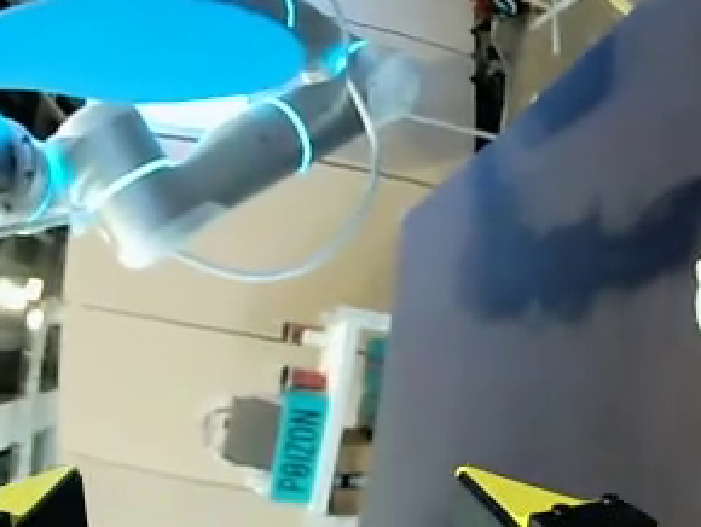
Operator: Give me the range from the camera to the surface at (83, 276). Answer in feet.
Robot: 6.7
Operator: Out of the surface at (250, 504) and the surface at (1, 467), which is closer in?
Robot: surface at (250, 504)
Operator: Is it the surface at (255, 358) or the surface at (276, 421) that's farther from the camera?
Robot: surface at (255, 358)
Operator: distance camera the surface at (414, 192)
Answer in feet.
Robot: 7.7
